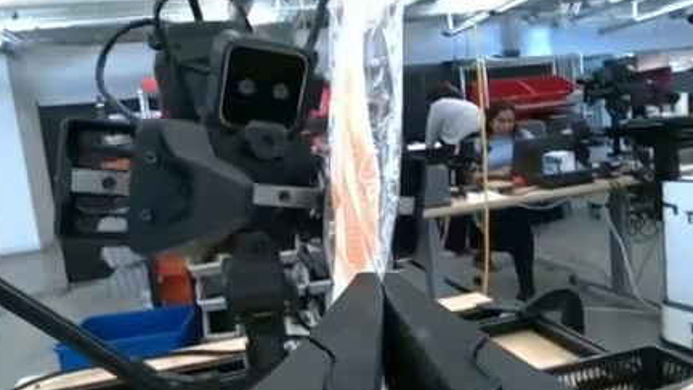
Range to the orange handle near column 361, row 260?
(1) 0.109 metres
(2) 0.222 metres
(1) 0.109 metres
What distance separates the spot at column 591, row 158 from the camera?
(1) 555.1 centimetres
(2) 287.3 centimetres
(2) 287.3 centimetres
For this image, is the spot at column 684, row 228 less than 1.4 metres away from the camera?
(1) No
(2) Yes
(1) No
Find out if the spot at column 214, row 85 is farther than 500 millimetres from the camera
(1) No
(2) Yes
(1) No
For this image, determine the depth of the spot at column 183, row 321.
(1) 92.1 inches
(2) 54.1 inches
(1) 92.1 inches
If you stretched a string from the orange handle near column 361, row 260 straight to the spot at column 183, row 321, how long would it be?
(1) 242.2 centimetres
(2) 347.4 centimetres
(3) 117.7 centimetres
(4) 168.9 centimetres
(1) 242.2 centimetres
